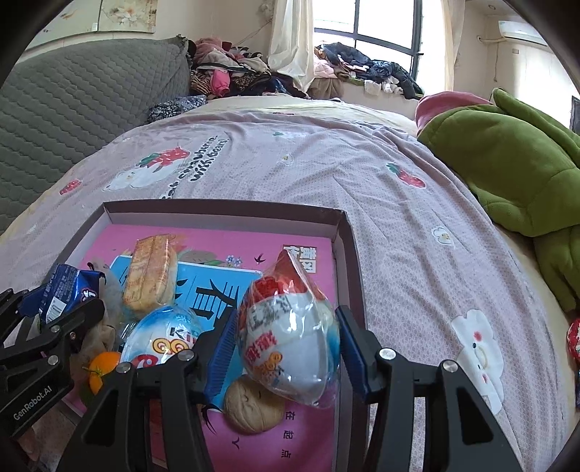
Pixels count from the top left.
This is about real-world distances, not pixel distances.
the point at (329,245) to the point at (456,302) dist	5 inches
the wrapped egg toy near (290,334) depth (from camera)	3 inches
